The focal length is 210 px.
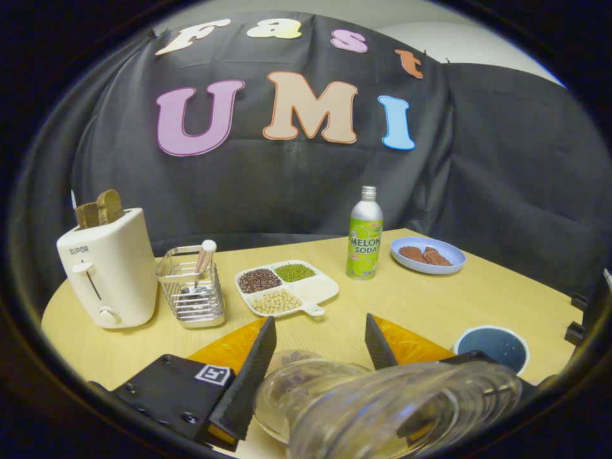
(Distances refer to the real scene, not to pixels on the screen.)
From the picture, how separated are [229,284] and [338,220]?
1.631 ft

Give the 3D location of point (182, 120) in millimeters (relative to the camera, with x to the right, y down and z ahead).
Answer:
(-379, -377, 457)

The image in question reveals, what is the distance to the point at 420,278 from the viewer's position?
0.364 metres

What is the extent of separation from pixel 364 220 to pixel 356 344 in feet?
0.721

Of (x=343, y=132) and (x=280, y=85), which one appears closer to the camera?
(x=280, y=85)

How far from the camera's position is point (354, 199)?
29.18 inches

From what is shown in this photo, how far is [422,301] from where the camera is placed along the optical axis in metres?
0.293

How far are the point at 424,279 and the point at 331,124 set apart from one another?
0.615 meters

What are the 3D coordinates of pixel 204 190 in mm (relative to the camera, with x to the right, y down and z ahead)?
(-312, -137, 580)

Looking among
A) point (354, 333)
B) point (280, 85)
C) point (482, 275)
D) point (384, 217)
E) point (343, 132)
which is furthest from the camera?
point (384, 217)

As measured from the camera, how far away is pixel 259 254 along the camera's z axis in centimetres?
49.8

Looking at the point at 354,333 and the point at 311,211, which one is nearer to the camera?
the point at 354,333

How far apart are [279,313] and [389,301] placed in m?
0.177

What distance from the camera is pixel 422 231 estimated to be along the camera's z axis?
845 mm

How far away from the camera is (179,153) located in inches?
19.75

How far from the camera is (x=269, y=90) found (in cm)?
51.8

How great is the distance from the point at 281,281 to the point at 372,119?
733 mm

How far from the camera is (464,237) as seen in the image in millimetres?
850

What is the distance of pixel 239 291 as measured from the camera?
0.302 metres

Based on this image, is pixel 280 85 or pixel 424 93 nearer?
pixel 280 85

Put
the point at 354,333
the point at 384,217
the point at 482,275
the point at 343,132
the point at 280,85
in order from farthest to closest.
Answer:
the point at 384,217, the point at 343,132, the point at 280,85, the point at 482,275, the point at 354,333

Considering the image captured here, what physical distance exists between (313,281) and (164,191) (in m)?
0.538

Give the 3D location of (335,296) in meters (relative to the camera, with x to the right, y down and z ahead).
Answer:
(0.047, 0.125, 0.322)
